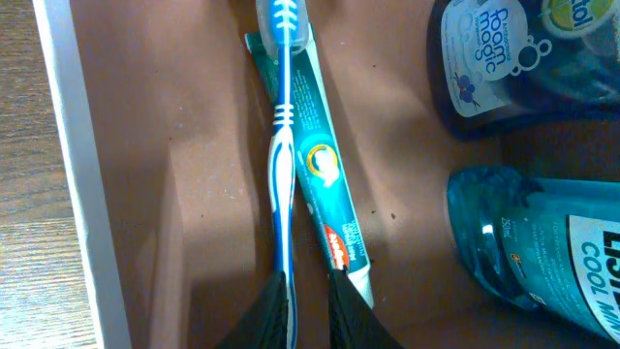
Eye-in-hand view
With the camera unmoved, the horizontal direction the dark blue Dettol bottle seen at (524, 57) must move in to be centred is left.
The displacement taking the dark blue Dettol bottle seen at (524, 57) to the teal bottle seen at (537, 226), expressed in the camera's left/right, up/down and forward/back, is 1.3cm right, 6.5cm down and 1.1cm forward.
